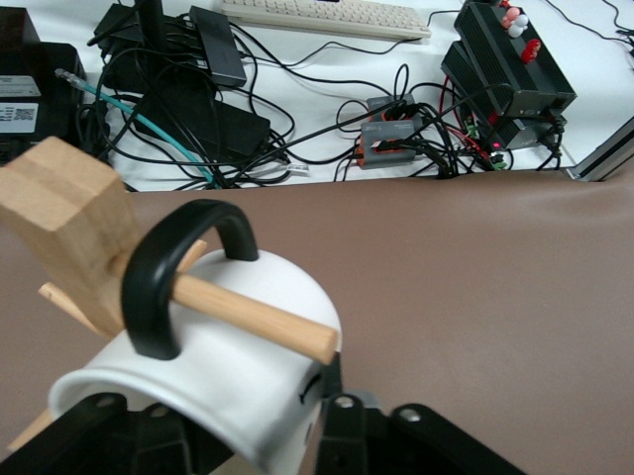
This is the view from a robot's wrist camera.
pixel (226, 293)-pixel (246, 219) closer to camera:
pixel (226, 293)
distance between pixel (202, 234) and pixel (478, 229):
21 inches
pixel (478, 229) camera depth:
23 inches
camera range to pixel (291, 72):
27 inches
